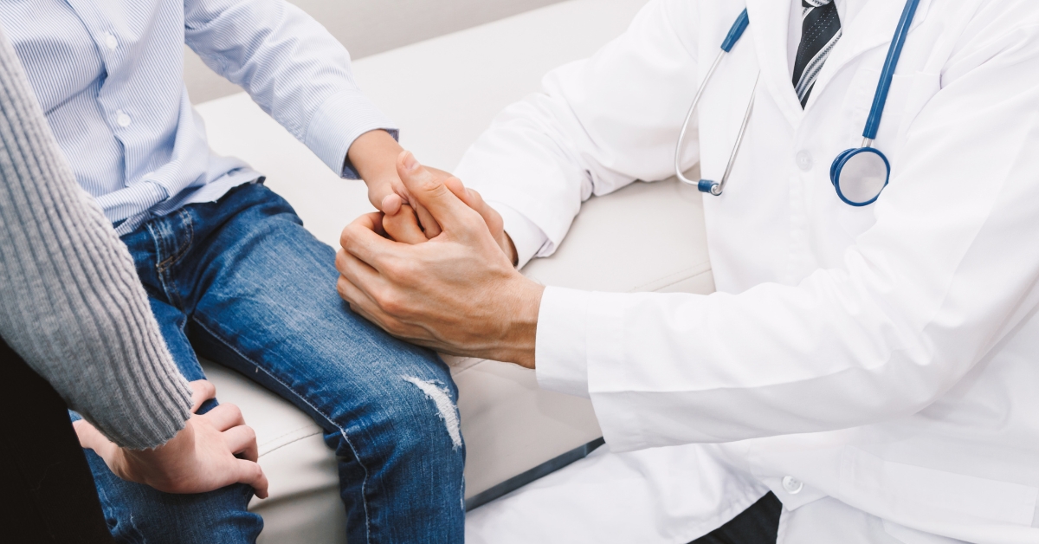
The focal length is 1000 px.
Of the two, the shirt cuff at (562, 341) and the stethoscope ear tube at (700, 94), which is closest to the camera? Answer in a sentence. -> That's the shirt cuff.
